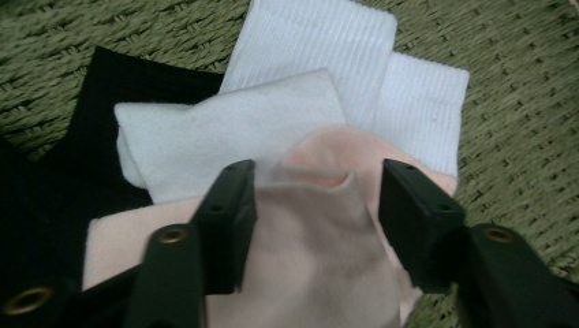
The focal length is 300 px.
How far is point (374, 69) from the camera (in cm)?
14.1
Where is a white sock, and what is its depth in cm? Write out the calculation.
Position in the image: (182, 141)
Opposite edges: (121, 156), (344, 119)
Span in pixels = sqrt((344 - 121)^2 + (156 - 119)^2) = 226 px
True span: about 9.1 cm
Distance from the camera = focal length * true span / span in pixels = 300 * 9.1 / 226 = 12.1 cm
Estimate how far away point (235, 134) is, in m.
0.114
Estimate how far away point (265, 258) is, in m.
0.090
